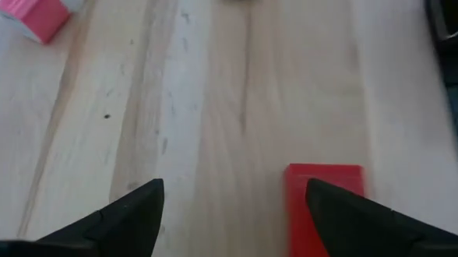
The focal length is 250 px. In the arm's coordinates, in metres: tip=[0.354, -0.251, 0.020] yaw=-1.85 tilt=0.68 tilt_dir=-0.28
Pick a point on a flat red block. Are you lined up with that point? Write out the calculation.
Flat red block: pixel (302, 234)
Going straight down, the gripper lands at: (231, 193)
Gap right in the picture ≈ 0.031 m
Gap up in the picture ≈ -0.020 m
Picture right, in the arm's axes = (cos(yaw), sin(yaw)) = (cos(-1.85), sin(-1.85)) = (-0.276, -0.961)
Picture up, in the arm's axes = (-sin(yaw), cos(yaw)) = (0.961, -0.276)
Move = gap right × picture right + gap up × picture up = 0.031 × (-0.276, -0.961) + (-0.020) × (0.961, -0.276) = (-0.028, -0.024) m
Target = tip + move = (0.354, -0.251) + (-0.028, -0.024) = (0.326, -0.275) m
Length of the move = √((-0.028)² + (-0.024)²) = 0.037 m
Lined up (within 0.02 m)? 0.037 ≥ 0.02, so no
